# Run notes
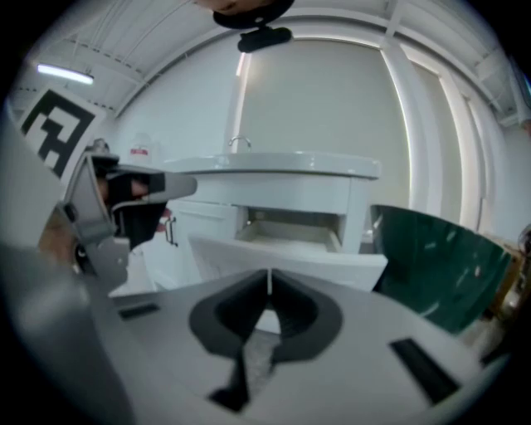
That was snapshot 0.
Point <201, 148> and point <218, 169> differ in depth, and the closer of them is point <218, 169>.
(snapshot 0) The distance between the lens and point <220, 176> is 0.358 meters.
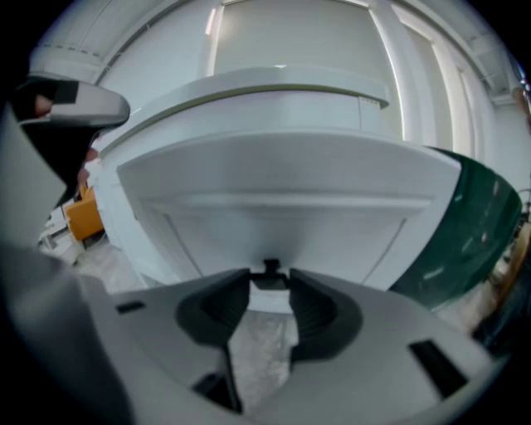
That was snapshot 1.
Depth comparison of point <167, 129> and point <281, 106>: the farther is point <167, 129>.
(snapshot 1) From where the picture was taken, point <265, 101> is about 0.188 meters away.
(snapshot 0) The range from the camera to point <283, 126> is 0.914 meters.
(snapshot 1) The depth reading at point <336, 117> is 0.182 meters.
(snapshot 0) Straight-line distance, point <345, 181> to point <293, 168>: 0.136 meters.
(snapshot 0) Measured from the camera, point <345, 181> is 0.277 meters away.
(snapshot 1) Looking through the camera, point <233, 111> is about 0.200 meters away.
